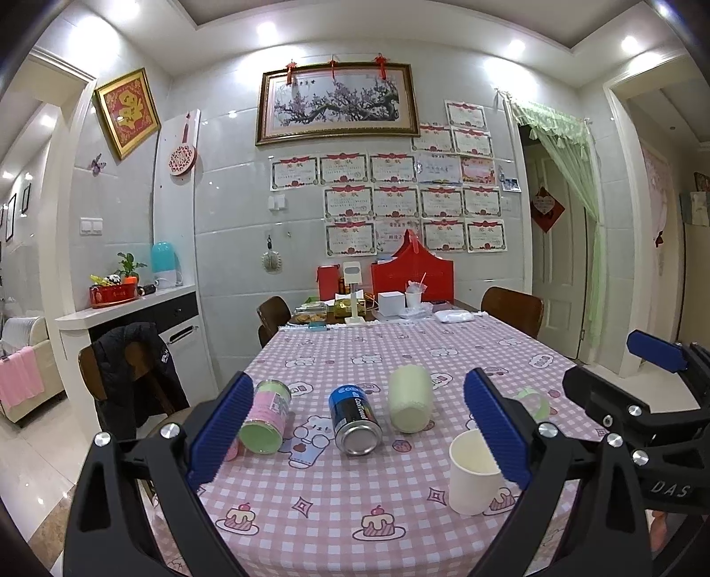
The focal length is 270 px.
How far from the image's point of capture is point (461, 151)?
1397 mm

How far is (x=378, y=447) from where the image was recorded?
356mm

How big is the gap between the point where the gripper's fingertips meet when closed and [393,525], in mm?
228

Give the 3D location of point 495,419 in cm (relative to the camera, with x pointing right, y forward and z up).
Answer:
(4.9, 8.1, -4.3)

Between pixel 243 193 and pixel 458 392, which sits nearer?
pixel 458 392

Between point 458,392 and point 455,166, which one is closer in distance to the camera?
point 458,392

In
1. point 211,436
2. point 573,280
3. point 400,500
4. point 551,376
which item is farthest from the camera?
point 573,280

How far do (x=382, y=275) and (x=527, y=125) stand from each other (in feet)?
5.067

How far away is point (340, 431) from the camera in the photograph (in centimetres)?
32.8

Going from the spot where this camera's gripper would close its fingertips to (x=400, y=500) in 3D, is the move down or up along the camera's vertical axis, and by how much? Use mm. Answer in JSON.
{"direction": "down", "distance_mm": 201}

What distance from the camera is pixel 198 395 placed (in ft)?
4.479

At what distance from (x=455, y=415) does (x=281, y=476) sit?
0.966 feet

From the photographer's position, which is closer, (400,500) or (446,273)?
(400,500)

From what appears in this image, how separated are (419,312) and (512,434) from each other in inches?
38.10

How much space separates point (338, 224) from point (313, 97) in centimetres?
82.6

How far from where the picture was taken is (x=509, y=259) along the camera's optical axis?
1.516 m

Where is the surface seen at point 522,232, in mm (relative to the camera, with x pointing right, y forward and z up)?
(1056, 1489, 411)

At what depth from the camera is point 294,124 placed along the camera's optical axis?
52.60 inches

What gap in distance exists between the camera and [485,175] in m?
1.424

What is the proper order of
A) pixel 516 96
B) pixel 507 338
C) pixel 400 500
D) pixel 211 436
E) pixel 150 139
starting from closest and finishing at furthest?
1. pixel 211 436
2. pixel 400 500
3. pixel 507 338
4. pixel 150 139
5. pixel 516 96

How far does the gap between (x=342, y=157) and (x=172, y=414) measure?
5.079 ft

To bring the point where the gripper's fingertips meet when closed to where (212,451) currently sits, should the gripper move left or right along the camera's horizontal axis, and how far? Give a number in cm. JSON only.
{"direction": "left", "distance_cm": 4.7}

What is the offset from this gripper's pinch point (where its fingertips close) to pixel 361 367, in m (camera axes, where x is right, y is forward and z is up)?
(0.009, 0.516, -0.135)

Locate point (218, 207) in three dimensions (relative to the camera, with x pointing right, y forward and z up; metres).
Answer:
(-0.825, 1.415, 0.534)

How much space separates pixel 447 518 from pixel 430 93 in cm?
191.5

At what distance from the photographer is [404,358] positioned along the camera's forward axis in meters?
0.679

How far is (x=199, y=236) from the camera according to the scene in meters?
1.438
